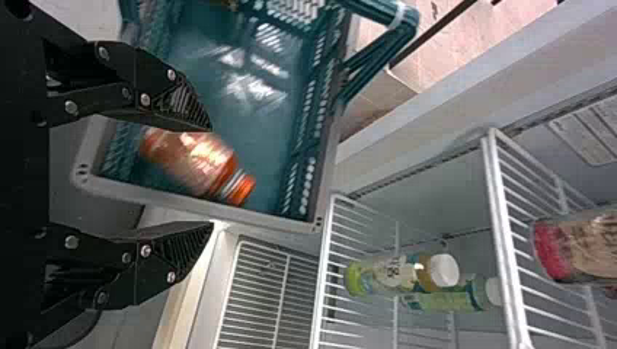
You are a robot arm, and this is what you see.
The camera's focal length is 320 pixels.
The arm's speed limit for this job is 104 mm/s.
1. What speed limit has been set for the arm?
The arm's speed limit is 104 mm/s.
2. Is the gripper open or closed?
The gripper is open, with a clear gap between its two black fingers.
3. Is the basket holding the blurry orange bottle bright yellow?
No, that basket is dark green or teal.
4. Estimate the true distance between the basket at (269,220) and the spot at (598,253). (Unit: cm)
Approximately 28.1 centimetres.
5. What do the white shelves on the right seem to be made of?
They seem to be made of white-coated metal wire.
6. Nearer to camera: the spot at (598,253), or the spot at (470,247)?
The spot at (598,253).
